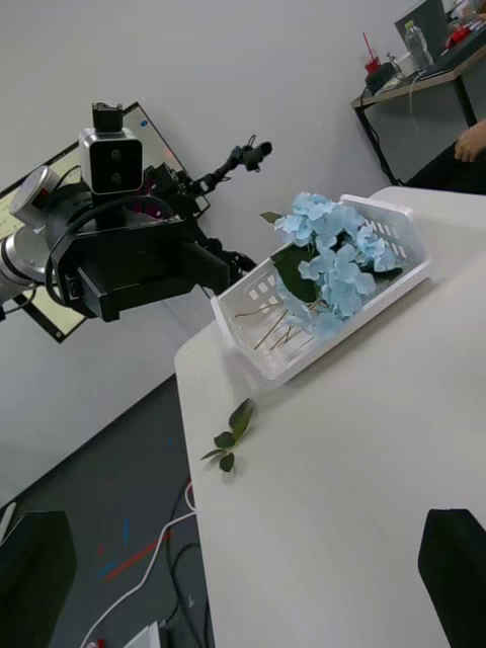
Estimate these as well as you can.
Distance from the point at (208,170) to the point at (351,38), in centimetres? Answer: Roughly 107.0 centimetres in a straight line.
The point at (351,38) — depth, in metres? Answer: Estimated at 2.186 metres.
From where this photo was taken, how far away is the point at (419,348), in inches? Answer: 22.3 inches.
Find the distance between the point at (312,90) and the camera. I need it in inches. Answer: I'd say 88.6 inches.
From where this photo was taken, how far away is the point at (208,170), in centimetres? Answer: About 230.2 centimetres from the camera.
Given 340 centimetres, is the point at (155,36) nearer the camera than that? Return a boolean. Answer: true
